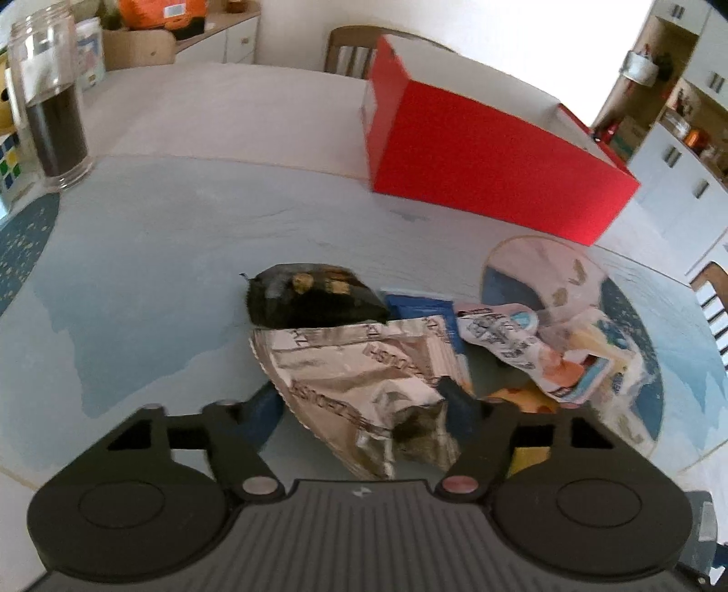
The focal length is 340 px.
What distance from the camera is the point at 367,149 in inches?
12.70

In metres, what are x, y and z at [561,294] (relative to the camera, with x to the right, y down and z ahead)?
(0.186, -0.008, 0.275)

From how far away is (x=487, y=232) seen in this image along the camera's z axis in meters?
0.297

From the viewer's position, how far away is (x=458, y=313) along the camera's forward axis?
22.5cm

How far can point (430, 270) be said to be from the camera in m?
0.249

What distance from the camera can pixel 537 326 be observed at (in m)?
0.224

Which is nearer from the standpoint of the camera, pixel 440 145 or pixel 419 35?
pixel 440 145

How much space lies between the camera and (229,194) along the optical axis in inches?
9.80

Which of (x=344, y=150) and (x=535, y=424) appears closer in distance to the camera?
(x=535, y=424)

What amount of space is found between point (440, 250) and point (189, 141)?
26.5 centimetres

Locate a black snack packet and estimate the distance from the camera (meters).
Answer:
(309,300), 0.171 meters

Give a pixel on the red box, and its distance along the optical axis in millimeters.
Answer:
(492, 181), 274 millimeters

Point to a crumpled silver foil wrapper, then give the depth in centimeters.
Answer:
(364, 364), 14.2 centimeters

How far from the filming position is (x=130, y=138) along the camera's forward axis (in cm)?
27.2

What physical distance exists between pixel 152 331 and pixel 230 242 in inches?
3.25

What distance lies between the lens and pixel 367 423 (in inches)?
5.10

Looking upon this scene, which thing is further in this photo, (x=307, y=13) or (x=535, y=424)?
(x=307, y=13)

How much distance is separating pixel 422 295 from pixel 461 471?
0.568 ft

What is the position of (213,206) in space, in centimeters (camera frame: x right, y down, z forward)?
(-11.3, -7.5, 23.8)

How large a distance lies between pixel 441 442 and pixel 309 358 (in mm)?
65
